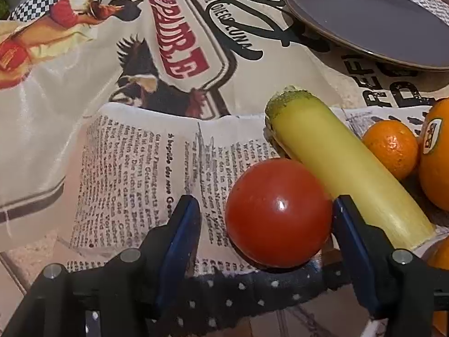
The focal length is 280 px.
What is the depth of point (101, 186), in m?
0.134
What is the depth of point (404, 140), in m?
0.145
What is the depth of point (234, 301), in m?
0.106
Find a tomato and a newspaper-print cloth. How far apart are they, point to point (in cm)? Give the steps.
Tomato: at (279, 207), depth ≈ 10.3 cm
Newspaper-print cloth: at (68, 165), depth ≈ 15.2 cm
Gap across the image ≈ 13.6 cm
Depth gap = 15.2 − 10.3 = 4.9 cm
Total distance = √(gap across the image² + depth gap²) = √(13.6² + 4.9²) = 14.5 cm
